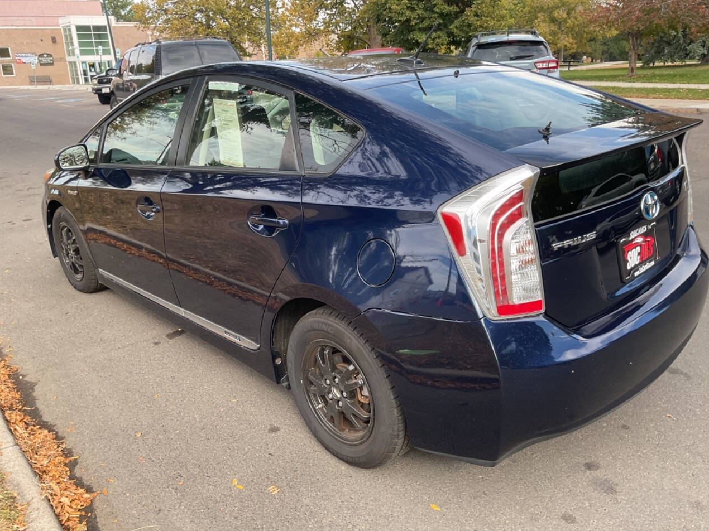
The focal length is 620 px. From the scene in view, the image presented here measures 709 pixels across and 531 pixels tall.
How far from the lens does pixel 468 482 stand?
8.45 ft

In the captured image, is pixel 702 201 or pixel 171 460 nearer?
pixel 171 460

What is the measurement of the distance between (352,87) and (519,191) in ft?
3.11

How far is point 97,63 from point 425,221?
277ft

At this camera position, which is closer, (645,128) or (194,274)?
(645,128)

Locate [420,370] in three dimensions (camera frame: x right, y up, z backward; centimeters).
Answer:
(23, -38, -220)

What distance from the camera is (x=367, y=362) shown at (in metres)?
2.37

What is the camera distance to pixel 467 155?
219 centimetres

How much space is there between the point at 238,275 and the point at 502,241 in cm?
138

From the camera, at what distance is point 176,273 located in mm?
3380

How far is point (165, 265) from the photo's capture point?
3454 mm

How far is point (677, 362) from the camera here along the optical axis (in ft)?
11.2

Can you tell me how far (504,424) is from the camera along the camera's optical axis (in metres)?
2.12

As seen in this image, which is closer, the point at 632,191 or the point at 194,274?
the point at 632,191

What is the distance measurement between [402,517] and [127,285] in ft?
8.10

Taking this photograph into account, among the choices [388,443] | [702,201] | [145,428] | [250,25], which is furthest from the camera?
[250,25]

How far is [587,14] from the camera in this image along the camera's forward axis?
32.3m

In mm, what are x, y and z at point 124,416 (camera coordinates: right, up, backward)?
(-1185, -780, -3165)

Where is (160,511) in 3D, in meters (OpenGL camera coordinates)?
(-0.78, -1.00, -2.48)

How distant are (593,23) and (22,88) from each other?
2232 inches

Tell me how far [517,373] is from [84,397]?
2444 millimetres

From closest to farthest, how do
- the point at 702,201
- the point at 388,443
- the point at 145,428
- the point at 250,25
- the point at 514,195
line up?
the point at 514,195
the point at 388,443
the point at 145,428
the point at 702,201
the point at 250,25

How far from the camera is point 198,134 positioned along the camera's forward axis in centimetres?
324
